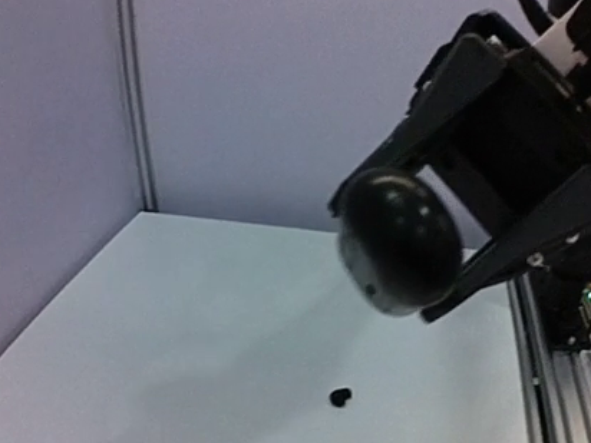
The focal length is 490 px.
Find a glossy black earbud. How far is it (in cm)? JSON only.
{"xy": [399, 244], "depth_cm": 11.6}
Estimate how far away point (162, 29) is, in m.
0.80
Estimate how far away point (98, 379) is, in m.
0.56
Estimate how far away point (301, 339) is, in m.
0.65
